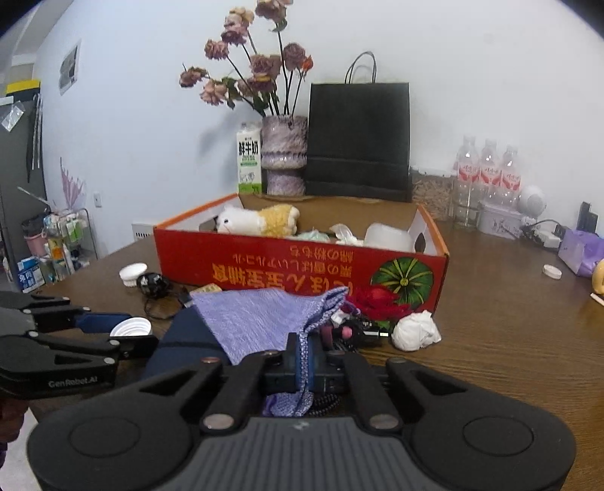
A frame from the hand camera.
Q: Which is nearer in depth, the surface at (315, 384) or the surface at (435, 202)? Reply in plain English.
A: The surface at (315, 384) is closest.
